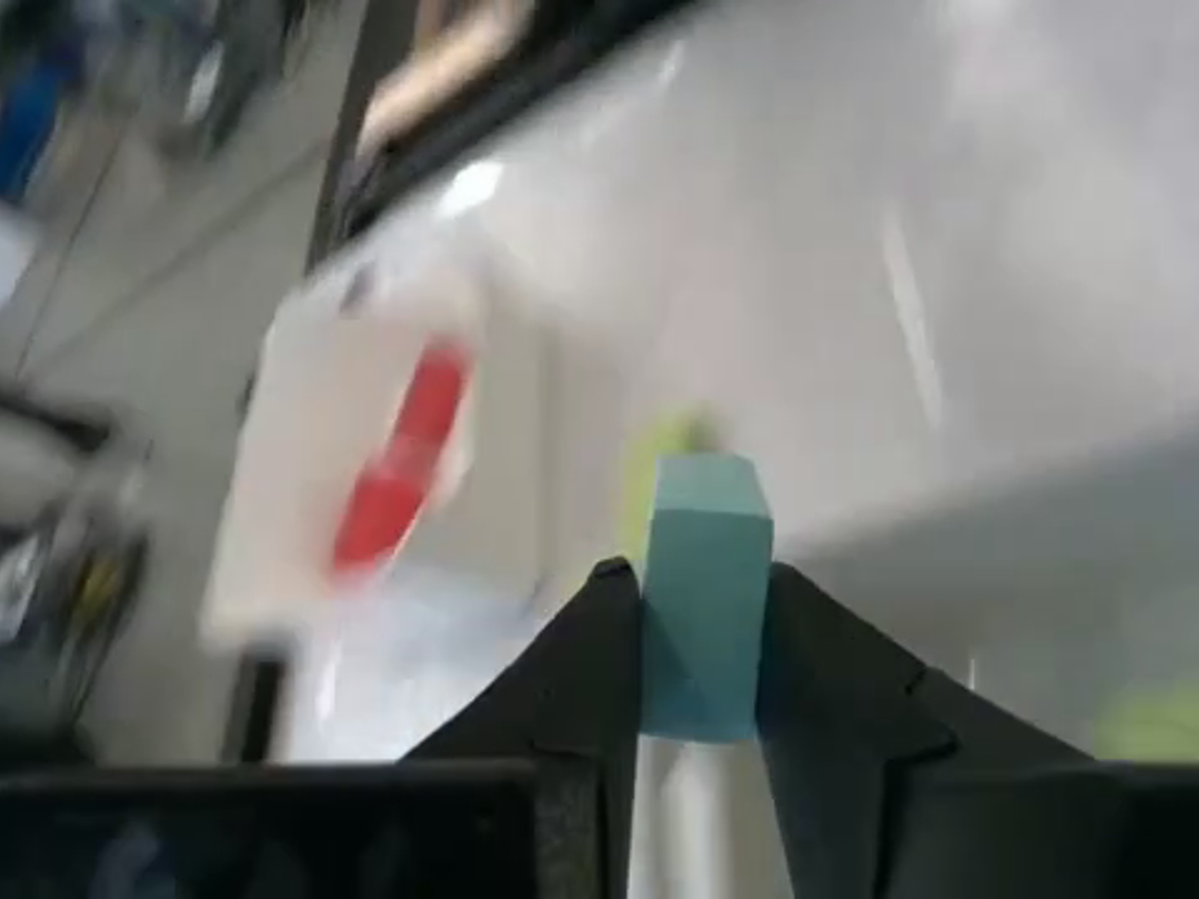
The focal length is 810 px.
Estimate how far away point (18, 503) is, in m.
3.06
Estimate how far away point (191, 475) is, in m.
2.69
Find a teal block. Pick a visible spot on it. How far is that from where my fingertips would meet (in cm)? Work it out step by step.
Where the fingertips would meet: pixel (696, 598), depth ≈ 11.0 cm
Teal block: pixel (708, 535), depth ≈ 9.6 cm
Forward = object depth - fingertip depth = 9.6 - 11.0 = -1.4 cm
Right of the fingertips ≈ 0.0 cm
Down from the fingertips ≈ -1.0 cm
Total distance = √(forward² + right² + down²) = √((-1.4)² + 0.0² + (-1.0)²) = 1.7 cm
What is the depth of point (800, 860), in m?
0.08
